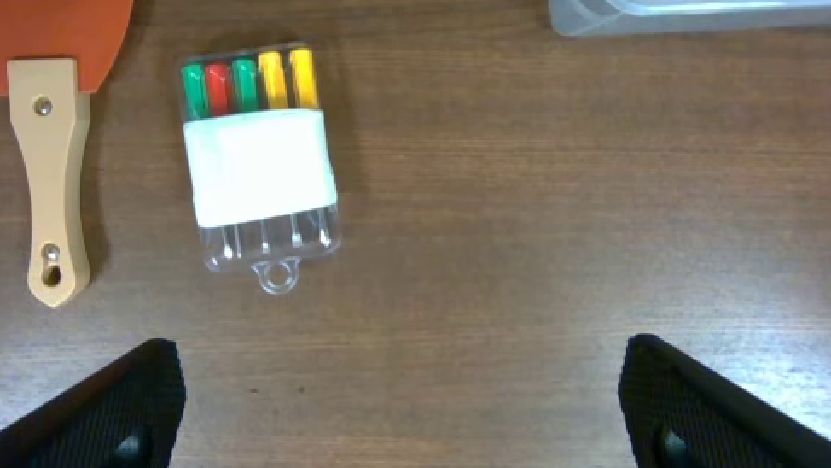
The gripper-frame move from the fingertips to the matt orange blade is 0.190 m left, 0.023 m up and 0.221 m forward.
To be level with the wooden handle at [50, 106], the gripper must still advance 0.200 m.
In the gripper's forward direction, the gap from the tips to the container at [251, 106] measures 0.203 m.
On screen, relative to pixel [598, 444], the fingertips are higher.
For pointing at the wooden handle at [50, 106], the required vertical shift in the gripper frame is down.
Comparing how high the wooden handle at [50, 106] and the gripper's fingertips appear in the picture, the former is higher.
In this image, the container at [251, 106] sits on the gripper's left.
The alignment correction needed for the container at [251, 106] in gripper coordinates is 0.080 m left and 0.025 m down.
